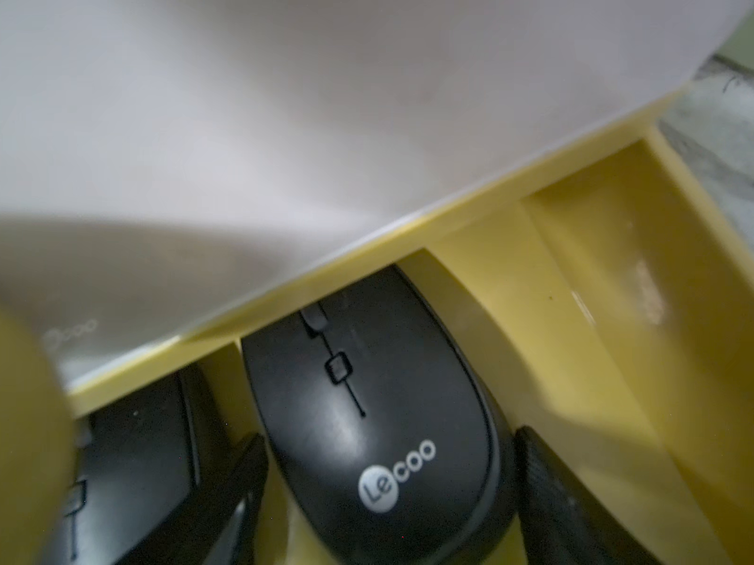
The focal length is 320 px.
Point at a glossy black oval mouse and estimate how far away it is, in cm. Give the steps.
Position in the image: (389, 430)
Edge pixels: (288, 485), (485, 387)
Size in the image = sqrt((485 - 288)**2 + (485 - 387)**2) = 220 px
Real size ~ 5.8 cm
Distance from the camera = focal length * real size / size in the image = 320 * 5.8 / 220 = 8.4 cm
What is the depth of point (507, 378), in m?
0.106
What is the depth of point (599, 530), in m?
0.063
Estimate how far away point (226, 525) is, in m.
0.071
